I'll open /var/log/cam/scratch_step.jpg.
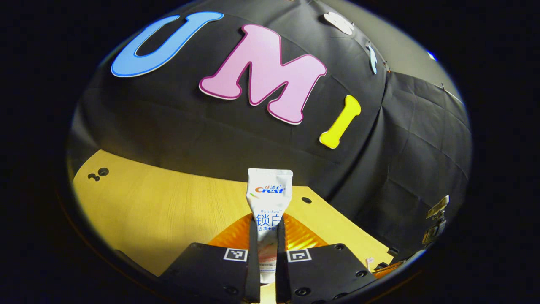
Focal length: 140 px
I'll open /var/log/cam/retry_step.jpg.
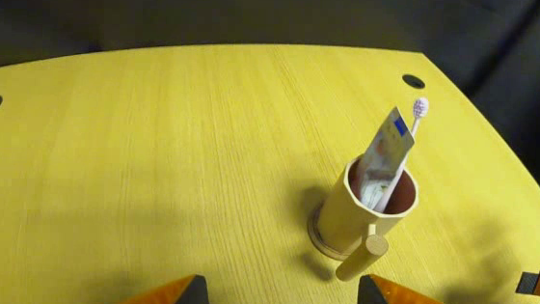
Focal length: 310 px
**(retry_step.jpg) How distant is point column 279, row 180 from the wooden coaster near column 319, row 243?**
Approximately 107mm.

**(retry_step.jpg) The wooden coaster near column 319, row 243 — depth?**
Approximately 342mm.

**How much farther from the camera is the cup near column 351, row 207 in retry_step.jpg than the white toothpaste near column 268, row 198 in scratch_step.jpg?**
148mm.

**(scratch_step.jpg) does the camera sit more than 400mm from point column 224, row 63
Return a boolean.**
False

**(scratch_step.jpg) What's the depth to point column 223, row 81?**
Approximately 296mm.

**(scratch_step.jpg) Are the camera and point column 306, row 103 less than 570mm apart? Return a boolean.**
True

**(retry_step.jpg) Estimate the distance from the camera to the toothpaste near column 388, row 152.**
Approximately 251mm.

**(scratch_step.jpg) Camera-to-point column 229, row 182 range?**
Approximately 495mm.

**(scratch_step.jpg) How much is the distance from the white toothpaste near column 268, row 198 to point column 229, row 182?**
Approximately 408mm.

